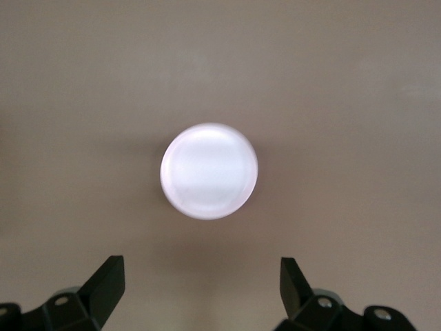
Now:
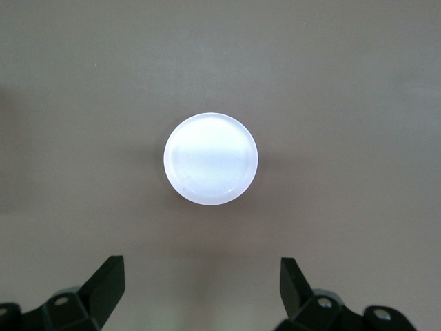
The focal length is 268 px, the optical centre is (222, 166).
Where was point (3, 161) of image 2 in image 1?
out of view
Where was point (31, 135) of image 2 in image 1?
[19, 155]
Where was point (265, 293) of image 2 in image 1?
[268, 301]
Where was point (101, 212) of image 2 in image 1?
[98, 231]
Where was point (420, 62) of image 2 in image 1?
[415, 65]
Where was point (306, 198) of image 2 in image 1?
[306, 205]
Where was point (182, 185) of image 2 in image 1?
[180, 198]
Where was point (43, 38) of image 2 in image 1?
[27, 53]
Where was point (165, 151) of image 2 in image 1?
[162, 165]
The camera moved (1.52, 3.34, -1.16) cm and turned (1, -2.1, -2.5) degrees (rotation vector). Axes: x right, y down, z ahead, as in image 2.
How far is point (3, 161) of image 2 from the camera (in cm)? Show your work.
In image 1: out of view, so can't triangulate
Depth by eye ≈ 51.9 cm
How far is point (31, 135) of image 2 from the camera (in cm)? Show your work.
In image 1: (19, 155)
Lens distortion: small
Corrected for the turn = (19, 155) rotated by (-1, 2.1, 2.5) degrees = (35, 152)
Disparity in y = 152 - 135 = 17 px
Pixels from centre = 152 - 166 = -14 px
Depth = (focal length · move down - pixels from centre · move ahead) / disparity = (268 · 3.34 - (-14) · (-1.16)) / 17 = (895.12 - 16.24) / 17 = 878.88 / 17 = 51.7 cm
